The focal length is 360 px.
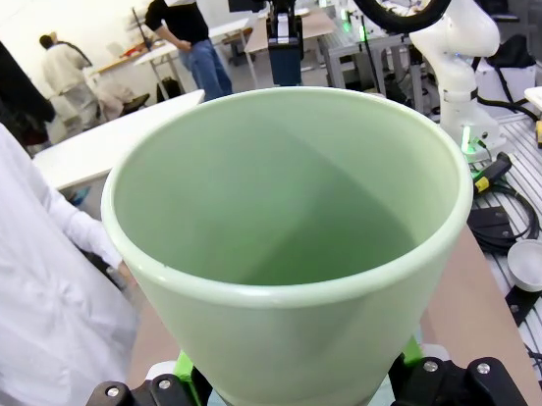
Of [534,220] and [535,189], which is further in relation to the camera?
[535,189]

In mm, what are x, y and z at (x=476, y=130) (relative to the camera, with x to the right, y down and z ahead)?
(578, -203, 876)

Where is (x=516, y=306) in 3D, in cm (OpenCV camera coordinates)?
(45.5, 19.1, 53.0)

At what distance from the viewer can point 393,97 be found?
8.190ft

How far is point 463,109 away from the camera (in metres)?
0.85

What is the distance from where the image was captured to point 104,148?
1.41 m

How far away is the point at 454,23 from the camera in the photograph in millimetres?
724

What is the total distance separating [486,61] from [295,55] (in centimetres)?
233.4

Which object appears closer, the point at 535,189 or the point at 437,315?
the point at 437,315

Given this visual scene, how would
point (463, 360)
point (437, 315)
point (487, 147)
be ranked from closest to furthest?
1. point (463, 360)
2. point (437, 315)
3. point (487, 147)

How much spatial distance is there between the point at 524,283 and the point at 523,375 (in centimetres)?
23.8

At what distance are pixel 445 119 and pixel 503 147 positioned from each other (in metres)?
0.21

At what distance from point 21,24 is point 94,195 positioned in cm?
303.1

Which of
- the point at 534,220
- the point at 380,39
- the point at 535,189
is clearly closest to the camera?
the point at 534,220

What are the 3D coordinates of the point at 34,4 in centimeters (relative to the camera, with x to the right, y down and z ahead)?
(-316.5, -266.9, 349.0)

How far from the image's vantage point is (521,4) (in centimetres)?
277.3

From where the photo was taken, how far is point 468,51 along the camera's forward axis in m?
0.75

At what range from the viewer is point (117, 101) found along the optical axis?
3707mm

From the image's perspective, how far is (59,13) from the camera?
3667 mm

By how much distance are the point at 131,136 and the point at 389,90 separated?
6.512 ft

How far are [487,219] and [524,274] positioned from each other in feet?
0.64

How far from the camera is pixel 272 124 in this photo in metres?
0.12

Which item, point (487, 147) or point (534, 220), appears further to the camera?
point (487, 147)
